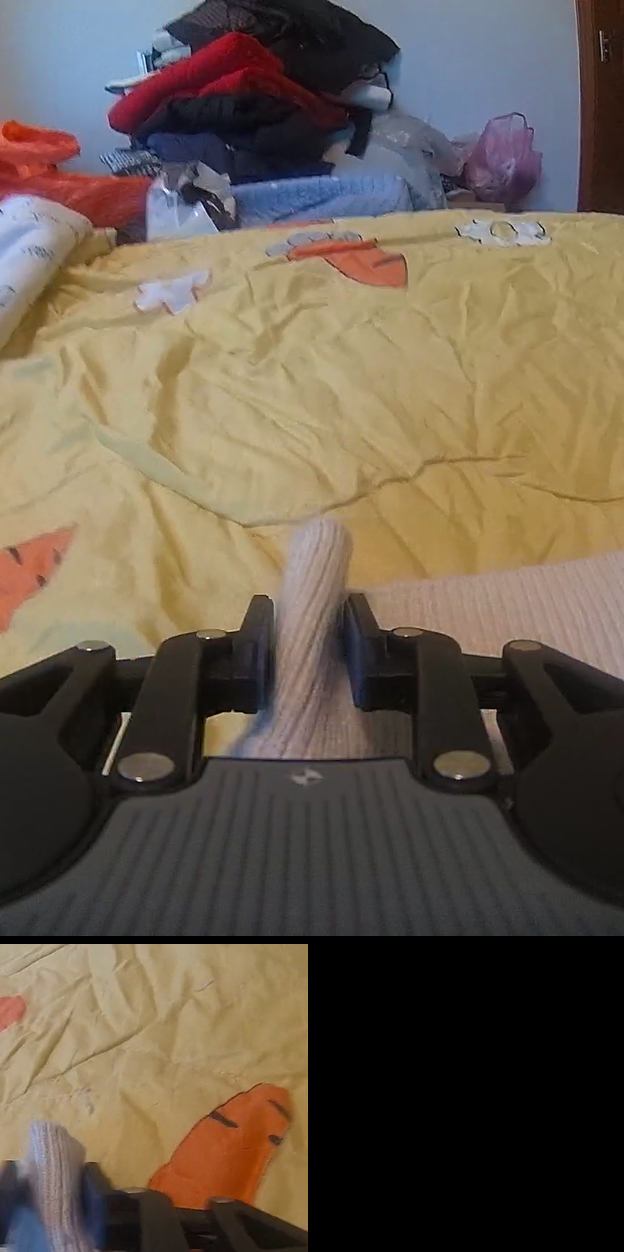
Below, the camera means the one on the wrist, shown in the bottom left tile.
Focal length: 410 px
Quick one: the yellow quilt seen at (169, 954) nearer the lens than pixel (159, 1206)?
No.
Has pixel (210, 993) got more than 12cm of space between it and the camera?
Yes.
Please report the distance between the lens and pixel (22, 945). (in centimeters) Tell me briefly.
Seen from the camera, pixel (22, 945) lies at a depth of 31.0cm.
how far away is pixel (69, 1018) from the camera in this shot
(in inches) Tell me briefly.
From the lens, pixel (69, 1018) is about 9.3in away.
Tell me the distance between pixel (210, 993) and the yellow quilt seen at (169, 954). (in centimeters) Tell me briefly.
Between pixel (210, 993) and the yellow quilt seen at (169, 954), the distance is 5.2cm.
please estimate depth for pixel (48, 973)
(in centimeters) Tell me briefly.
The distance from the camera to pixel (48, 973) is 27.3cm.
